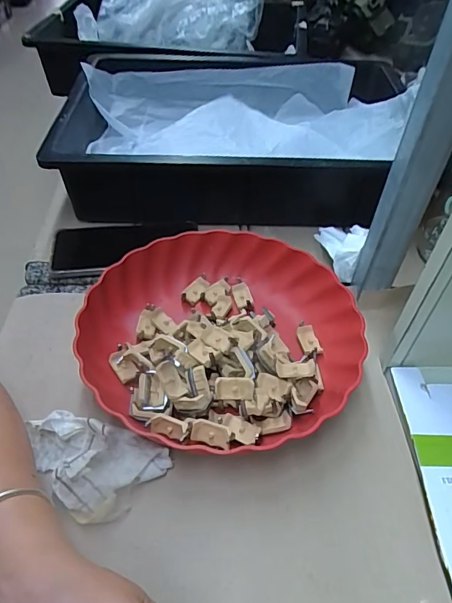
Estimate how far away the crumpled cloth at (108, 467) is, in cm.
34.0
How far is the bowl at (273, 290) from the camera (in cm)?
40.0
